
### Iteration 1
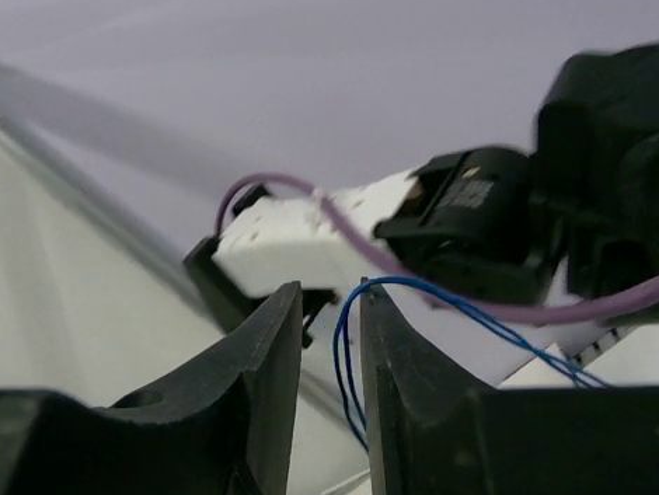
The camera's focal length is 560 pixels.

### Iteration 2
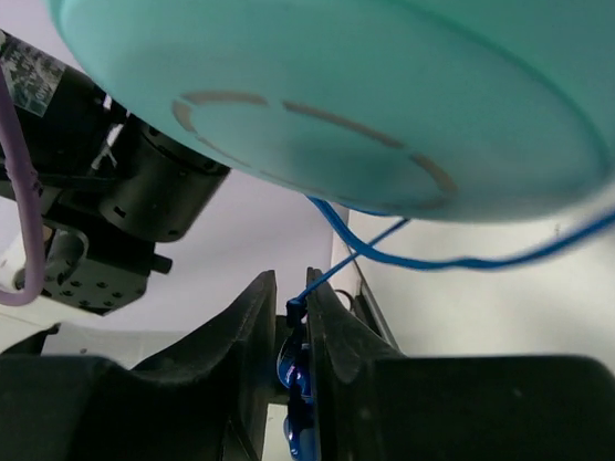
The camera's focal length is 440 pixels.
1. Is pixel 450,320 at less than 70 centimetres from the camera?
Yes
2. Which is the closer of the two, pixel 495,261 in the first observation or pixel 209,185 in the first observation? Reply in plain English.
Pretty sure it's pixel 495,261 in the first observation.
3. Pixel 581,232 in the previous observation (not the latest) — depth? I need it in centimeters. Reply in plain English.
Looks like 21.9 centimetres.
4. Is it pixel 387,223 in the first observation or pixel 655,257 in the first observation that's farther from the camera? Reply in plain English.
The farther one is pixel 387,223 in the first observation.
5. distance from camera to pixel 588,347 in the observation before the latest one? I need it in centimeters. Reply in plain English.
About 72.3 centimetres from the camera.
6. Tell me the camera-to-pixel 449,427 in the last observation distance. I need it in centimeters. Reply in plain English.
Roughly 3.0 centimetres.
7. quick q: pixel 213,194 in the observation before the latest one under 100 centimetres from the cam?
Yes
